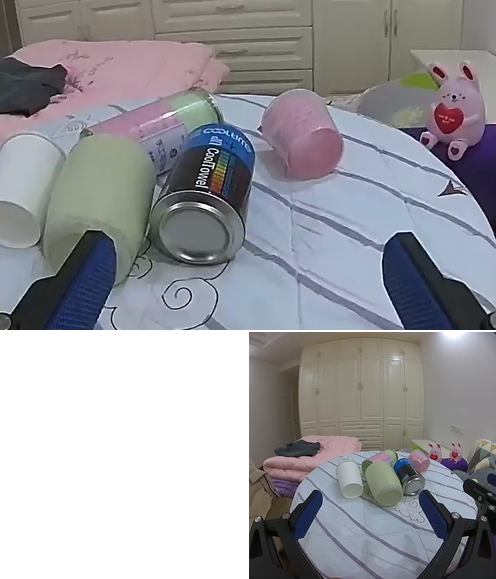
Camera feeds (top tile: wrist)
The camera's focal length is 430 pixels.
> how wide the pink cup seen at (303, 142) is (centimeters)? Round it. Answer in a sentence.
The width across the pink cup seen at (303, 142) works out to 6 cm.
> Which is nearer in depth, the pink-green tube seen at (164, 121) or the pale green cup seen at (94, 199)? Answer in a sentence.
Comparing the pink-green tube seen at (164, 121) and the pale green cup seen at (94, 199), the smaller distance from the camera belongs to the pale green cup.
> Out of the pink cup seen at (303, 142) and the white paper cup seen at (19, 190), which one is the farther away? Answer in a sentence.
Between the pink cup seen at (303, 142) and the white paper cup seen at (19, 190), the one lying at greater depth is the pink cup.
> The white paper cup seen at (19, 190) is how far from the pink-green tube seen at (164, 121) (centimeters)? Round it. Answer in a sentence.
The distance separating the pink-green tube seen at (164, 121) and the white paper cup seen at (19, 190) is roughly 15 cm.
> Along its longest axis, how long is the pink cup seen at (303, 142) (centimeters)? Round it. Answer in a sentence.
The actual length of the pink cup seen at (303, 142) is close to 9 cm.
